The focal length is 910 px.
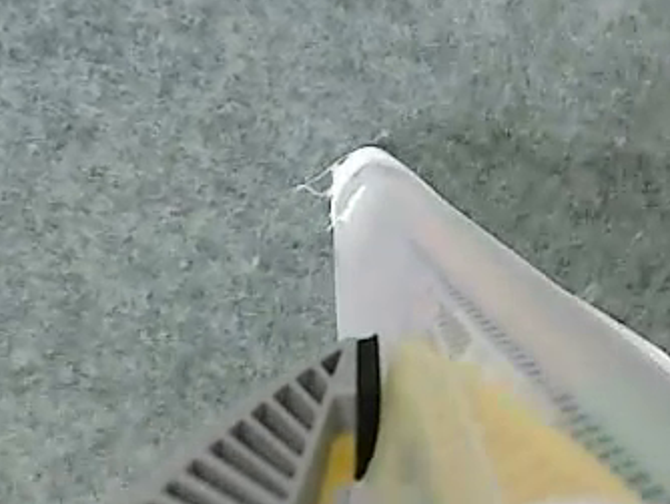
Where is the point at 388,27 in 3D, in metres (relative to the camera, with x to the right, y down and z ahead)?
(0.013, -0.055, 0.223)

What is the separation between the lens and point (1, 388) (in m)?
0.239

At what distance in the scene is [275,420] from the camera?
0.108 meters

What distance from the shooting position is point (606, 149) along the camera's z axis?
230 millimetres

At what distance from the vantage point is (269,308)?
0.236 metres

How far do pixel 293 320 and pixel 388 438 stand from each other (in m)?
0.123

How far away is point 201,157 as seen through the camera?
229 millimetres

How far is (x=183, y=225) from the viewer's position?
23.2cm

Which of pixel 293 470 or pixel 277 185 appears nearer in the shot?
pixel 293 470

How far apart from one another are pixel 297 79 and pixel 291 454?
139 mm

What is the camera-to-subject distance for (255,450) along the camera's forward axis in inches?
4.09

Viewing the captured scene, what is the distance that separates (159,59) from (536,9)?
0.306ft

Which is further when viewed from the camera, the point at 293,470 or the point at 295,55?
the point at 295,55

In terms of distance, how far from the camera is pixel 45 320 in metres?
0.236

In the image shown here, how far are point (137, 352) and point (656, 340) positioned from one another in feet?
0.447

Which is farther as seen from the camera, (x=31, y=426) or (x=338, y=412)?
(x=31, y=426)

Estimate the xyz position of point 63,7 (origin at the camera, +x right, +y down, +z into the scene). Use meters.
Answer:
(-0.064, -0.058, 0.222)

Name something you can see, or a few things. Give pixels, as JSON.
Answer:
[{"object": "clear pouch", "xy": [410, 274]}]
